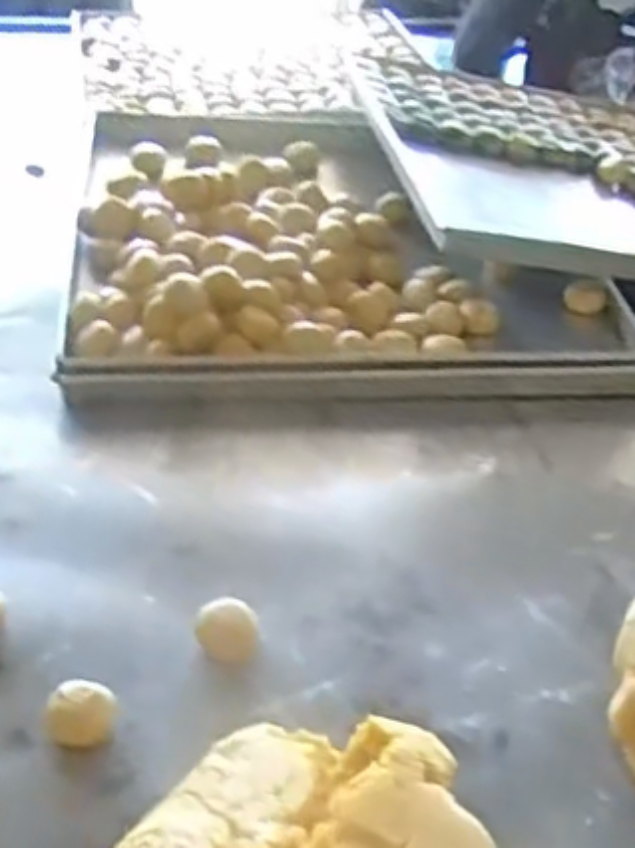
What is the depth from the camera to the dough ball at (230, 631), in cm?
69.8
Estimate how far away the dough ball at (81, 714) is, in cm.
64.2
